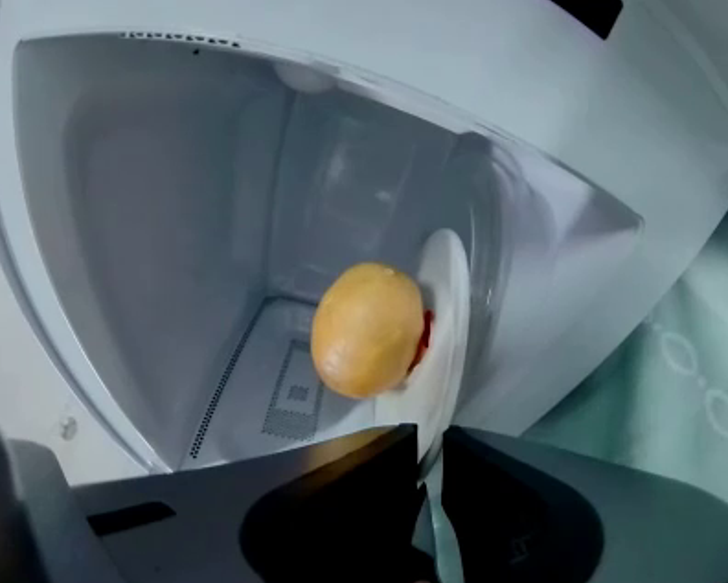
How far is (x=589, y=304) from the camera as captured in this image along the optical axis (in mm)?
67

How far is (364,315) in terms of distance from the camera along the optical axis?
0.147 metres

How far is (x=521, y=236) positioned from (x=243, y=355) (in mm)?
315

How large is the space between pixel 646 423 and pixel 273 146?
343 mm

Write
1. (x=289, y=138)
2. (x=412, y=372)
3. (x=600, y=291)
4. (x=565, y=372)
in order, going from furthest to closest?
1. (x=289, y=138)
2. (x=412, y=372)
3. (x=565, y=372)
4. (x=600, y=291)

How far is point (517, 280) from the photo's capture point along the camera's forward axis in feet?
0.335

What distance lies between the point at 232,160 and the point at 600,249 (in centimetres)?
25.9

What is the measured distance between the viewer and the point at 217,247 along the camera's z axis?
261 mm

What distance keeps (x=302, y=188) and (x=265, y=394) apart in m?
0.235

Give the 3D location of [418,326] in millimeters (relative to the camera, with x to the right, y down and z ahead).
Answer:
(28, 19, 145)

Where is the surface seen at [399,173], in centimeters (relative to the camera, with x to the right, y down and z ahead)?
(3.6, -13.1, 29.4)

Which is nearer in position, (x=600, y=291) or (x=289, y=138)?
(x=600, y=291)

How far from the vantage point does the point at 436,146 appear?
0.264 m

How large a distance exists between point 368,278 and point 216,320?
202 mm

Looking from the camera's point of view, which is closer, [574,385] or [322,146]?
[574,385]

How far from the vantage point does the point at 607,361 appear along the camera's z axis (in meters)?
0.087

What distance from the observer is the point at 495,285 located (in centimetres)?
12.0

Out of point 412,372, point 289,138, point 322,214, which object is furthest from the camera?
point 322,214

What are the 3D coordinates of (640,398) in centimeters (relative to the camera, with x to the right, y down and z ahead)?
(10.2, 4.3, 6.8)

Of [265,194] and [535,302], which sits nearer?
[535,302]

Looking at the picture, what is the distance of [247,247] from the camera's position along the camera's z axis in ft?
1.020

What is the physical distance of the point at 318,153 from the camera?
0.291 meters

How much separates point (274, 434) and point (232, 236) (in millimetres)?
204
